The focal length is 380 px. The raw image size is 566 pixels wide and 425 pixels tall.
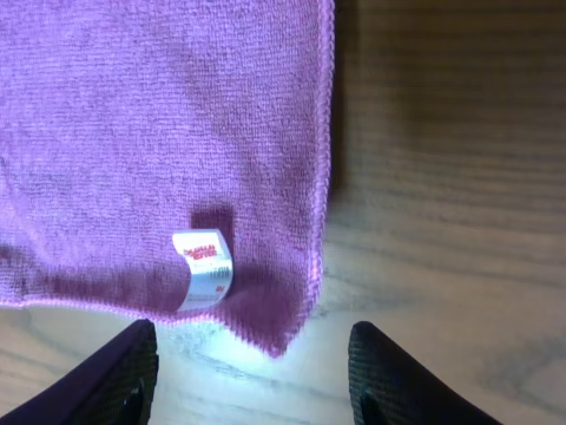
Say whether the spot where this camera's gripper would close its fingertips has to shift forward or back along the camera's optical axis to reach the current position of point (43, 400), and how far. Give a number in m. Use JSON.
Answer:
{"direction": "back", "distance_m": 0.040}

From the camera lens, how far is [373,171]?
0.469 feet

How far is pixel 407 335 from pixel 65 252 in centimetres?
15.5

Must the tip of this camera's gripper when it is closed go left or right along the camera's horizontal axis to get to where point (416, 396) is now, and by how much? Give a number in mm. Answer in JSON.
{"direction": "right", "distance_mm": 29}

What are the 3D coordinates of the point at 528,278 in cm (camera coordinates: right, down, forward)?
(9.1, 2.4, 15.1)

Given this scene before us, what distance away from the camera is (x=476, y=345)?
0.163 m

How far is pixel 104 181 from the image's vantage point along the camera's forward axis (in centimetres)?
15.2

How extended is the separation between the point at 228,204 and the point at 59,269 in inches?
3.58

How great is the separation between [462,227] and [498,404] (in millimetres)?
85

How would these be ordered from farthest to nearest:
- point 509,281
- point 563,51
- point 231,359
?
point 231,359
point 509,281
point 563,51

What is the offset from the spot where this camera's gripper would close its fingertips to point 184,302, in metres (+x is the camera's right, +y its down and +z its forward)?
(-0.031, 0.002, 0.057)

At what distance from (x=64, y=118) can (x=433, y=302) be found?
6.50 inches

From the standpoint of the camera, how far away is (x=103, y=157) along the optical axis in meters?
0.148

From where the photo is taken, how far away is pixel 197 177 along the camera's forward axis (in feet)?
0.476

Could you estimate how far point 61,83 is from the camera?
0.140 metres

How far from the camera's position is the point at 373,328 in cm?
8.9

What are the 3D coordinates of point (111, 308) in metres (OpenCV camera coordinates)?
(-0.075, 0.042, 0.162)

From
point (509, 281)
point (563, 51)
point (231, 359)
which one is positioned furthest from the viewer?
point (231, 359)

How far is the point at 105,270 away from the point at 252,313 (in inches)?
2.94

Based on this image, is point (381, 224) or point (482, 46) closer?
point (482, 46)

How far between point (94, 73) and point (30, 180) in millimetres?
58

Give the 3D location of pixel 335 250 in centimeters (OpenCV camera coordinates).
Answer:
(2.1, 1.5, 15.6)

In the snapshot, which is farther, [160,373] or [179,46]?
[160,373]

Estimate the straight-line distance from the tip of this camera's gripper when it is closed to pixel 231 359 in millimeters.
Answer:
96

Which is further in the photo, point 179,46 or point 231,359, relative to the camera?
point 231,359

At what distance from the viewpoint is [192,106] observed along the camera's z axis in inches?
5.35

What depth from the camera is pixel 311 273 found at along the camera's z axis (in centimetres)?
14.1
